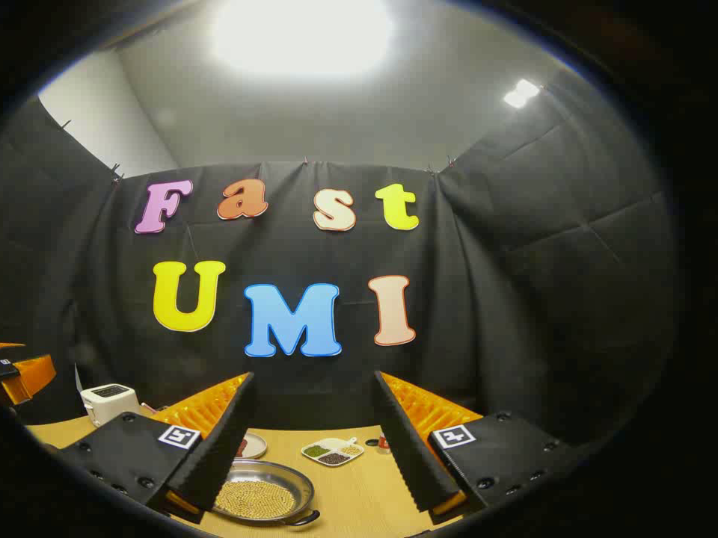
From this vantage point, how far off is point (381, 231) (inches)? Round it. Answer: about 39 in
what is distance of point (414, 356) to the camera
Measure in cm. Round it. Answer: about 89 cm
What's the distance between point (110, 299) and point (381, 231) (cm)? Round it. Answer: about 127 cm
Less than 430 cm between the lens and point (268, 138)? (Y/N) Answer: Y
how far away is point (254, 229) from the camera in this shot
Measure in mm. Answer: about 880 mm
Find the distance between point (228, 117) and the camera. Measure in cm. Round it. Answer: about 164 cm
